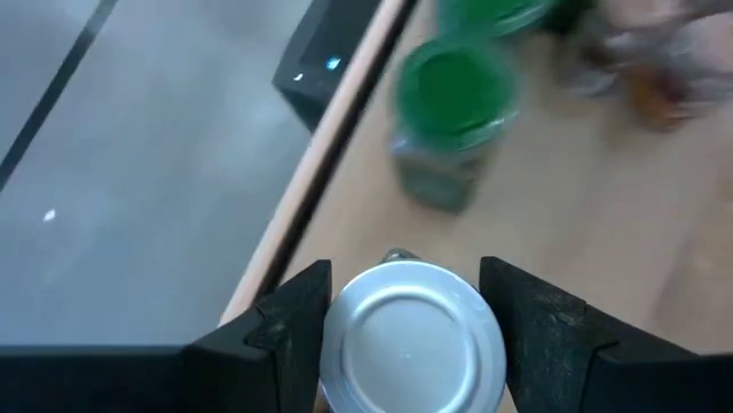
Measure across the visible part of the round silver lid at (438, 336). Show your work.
Physical size ≈ 4.2 cm
Opposite edges: (324, 336), (501, 336)
Apparent size = 501 - 324 = 177 px
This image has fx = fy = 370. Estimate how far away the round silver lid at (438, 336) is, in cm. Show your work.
Distance = focal length · physical size / apparent size = 370 · 4.2 / 177 = 8.8 cm
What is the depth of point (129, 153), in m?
1.24
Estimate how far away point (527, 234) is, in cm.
21.3
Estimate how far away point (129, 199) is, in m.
1.21
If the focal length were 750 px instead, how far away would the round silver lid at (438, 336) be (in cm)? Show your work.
Distance = focal length · physical size / apparent size = 750 · 4.2 / 177 = 17.8 cm
